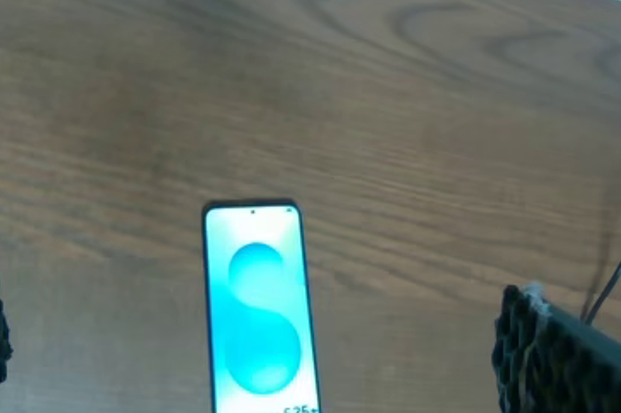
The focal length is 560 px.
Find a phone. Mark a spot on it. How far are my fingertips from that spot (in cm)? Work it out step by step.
Where the fingertips would meet: at (251, 324), depth ≈ 9.5 cm
Phone: at (265, 386), depth ≈ 37.7 cm
Forward = object depth − fingertip depth = 37.7 − 9.5 = 28.2 cm
Right of the fingertips ≈ 0.6 cm
Down from the fingertips ≈ 14.2 cm
Total distance = √(forward² + right² + down²) = √(28.2² + 0.6² + 14.2²) = 31.6 cm
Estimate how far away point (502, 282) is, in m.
0.463
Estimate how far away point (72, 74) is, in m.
0.416
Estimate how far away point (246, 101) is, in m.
0.449
